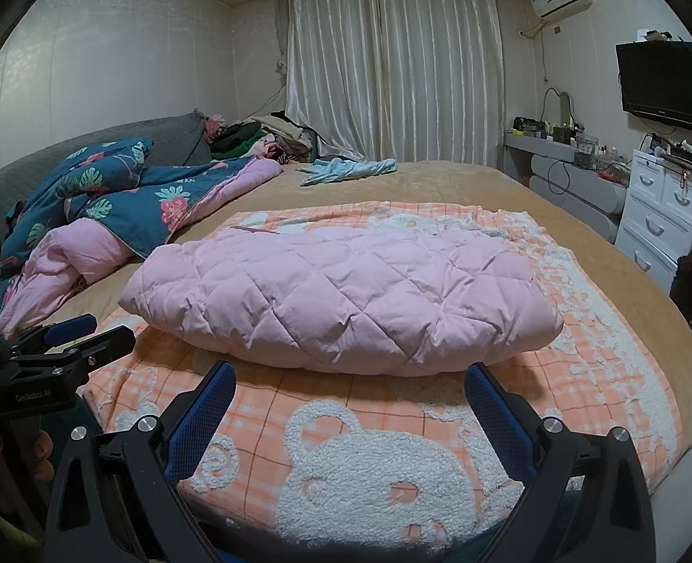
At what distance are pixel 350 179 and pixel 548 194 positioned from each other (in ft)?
5.099

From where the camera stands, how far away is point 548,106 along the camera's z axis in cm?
193.4

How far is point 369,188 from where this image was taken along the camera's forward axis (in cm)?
108.6

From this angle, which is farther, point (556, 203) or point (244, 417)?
point (556, 203)

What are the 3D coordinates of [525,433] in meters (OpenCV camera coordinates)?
(0.053, 0.045, 0.063)

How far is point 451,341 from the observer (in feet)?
0.820

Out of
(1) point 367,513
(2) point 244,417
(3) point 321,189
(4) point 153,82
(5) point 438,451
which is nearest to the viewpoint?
(1) point 367,513

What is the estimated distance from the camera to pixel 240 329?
296mm

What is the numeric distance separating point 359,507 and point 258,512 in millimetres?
98

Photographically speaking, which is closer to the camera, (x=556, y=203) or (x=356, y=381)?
(x=356, y=381)

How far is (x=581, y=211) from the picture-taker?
127.9cm

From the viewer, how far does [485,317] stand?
251mm

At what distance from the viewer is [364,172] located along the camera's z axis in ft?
4.252

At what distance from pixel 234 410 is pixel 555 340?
0.421m

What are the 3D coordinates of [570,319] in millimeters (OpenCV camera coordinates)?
(346, 57, 332)

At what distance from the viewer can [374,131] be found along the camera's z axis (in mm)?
2551

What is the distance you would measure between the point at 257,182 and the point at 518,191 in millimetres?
1285

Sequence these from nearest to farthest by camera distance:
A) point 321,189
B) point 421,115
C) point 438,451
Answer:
point 438,451, point 321,189, point 421,115

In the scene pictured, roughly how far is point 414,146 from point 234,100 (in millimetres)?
2049

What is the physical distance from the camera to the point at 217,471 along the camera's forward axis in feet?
0.744

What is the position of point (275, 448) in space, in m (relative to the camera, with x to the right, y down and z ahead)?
(-0.072, 0.170, 0.248)

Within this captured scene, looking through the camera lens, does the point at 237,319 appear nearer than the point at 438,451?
No

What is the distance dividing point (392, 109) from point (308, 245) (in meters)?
2.661
